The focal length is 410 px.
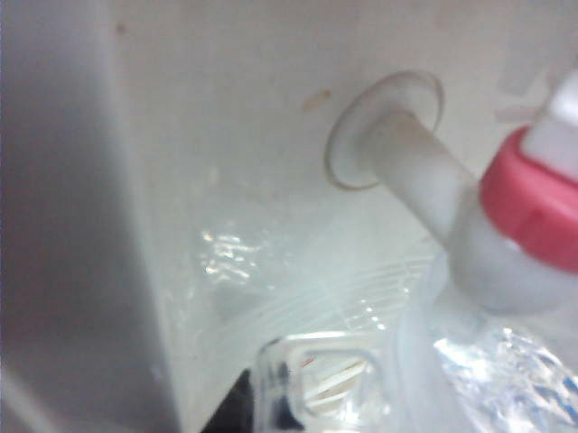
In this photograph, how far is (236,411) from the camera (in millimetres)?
82

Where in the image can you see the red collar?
(532, 216)
